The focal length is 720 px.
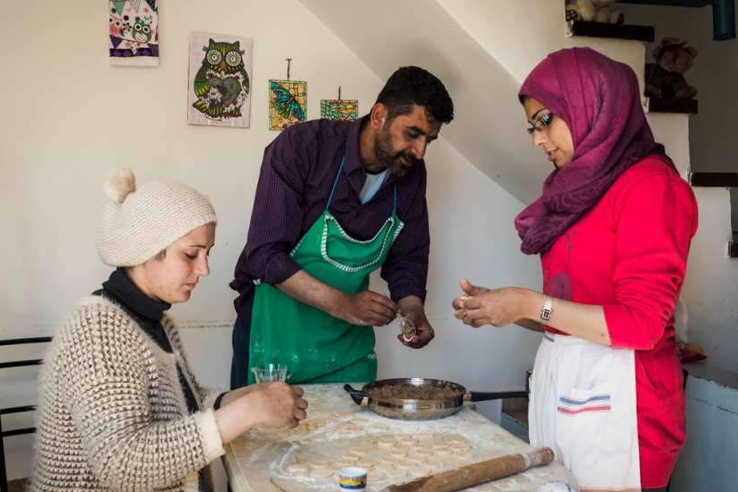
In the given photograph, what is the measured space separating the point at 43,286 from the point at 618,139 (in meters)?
2.52

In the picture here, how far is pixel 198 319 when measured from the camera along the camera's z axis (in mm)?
3403

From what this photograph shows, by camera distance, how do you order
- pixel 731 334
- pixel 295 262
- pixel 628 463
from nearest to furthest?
pixel 628 463, pixel 295 262, pixel 731 334

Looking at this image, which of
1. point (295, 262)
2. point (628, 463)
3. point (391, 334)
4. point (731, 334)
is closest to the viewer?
point (628, 463)

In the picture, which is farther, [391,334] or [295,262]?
[391,334]

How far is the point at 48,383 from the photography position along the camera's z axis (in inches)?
62.7

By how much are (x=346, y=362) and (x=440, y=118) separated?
962 millimetres

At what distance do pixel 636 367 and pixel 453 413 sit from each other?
0.51 metres

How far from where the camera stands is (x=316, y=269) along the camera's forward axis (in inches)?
107

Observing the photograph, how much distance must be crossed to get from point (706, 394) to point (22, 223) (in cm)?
294

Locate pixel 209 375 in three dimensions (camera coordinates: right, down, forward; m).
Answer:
(-0.76, 0.62, 3.43)

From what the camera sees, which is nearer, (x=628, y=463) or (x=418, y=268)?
(x=628, y=463)

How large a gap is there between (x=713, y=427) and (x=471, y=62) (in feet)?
5.60

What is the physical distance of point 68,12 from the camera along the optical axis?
319 cm

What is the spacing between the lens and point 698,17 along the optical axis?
5.15 metres

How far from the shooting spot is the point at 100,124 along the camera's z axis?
3.24 m

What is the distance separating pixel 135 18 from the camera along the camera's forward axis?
3.26m

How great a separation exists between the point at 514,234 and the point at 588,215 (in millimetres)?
1979

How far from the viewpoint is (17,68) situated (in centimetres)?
312

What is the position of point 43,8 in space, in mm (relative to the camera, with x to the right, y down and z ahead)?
(-1428, -1041, 3159)

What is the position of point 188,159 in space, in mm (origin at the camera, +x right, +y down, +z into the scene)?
(-844, -403, 3366)

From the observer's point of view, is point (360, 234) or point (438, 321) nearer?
point (360, 234)

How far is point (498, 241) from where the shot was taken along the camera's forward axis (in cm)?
384
